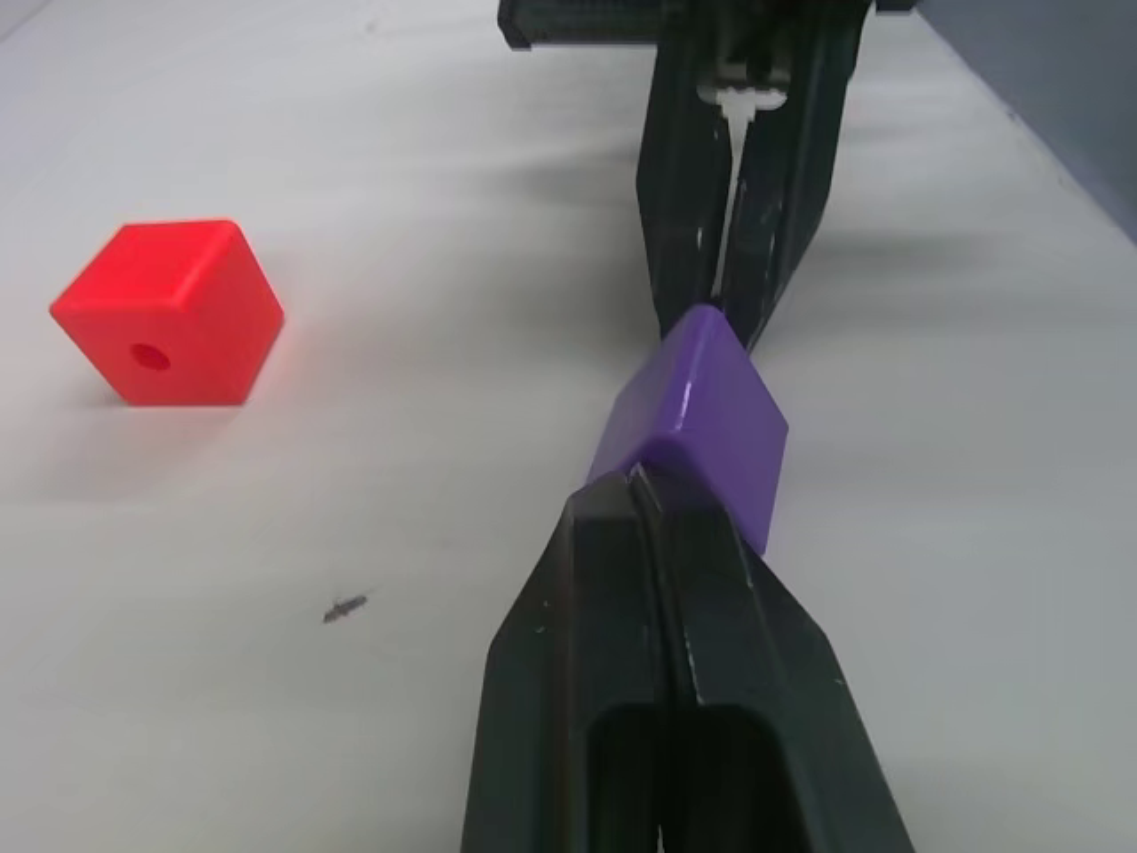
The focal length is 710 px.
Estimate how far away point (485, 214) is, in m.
0.19
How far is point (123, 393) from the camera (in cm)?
15.1
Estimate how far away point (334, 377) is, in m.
0.15
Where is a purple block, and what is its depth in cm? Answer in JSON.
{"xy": [697, 416], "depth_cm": 9.7}
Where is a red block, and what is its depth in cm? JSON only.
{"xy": [174, 315], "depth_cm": 13.2}
